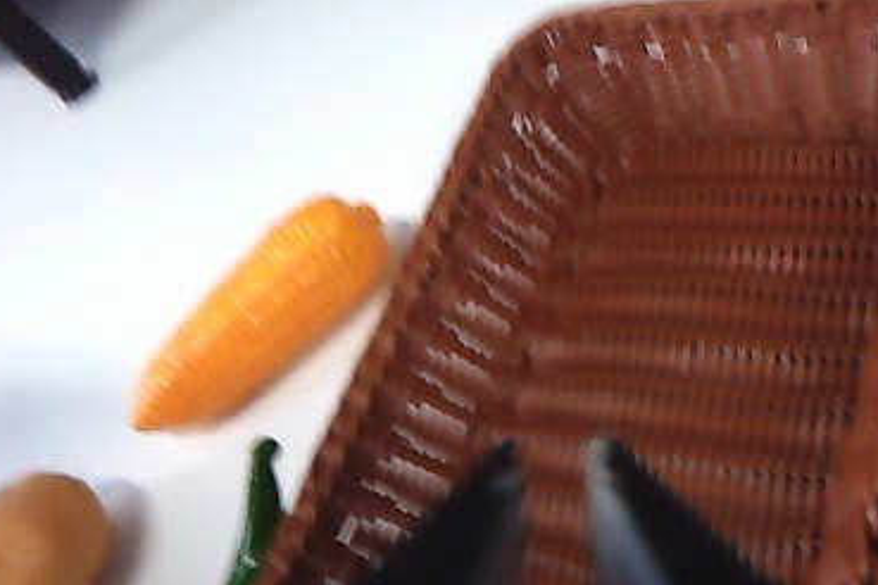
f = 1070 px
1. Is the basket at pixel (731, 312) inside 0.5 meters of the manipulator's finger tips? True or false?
true
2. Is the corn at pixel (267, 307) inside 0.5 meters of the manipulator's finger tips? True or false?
true
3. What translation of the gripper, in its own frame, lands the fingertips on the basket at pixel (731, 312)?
right by 0.063 meters, down by 0.086 meters and forward by 0.241 meters
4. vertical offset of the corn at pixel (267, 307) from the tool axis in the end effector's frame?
down by 0.107 meters
